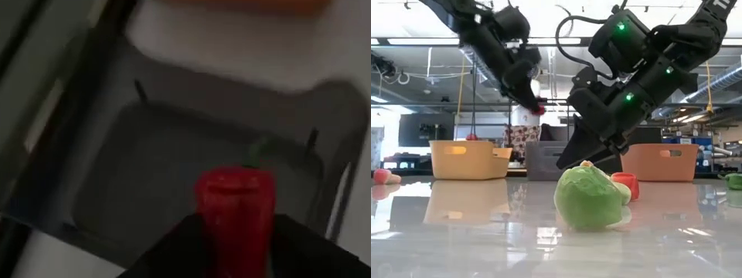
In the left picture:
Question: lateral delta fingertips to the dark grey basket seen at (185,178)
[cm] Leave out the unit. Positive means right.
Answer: -2.9

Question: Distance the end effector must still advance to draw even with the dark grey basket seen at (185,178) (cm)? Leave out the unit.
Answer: 17.5

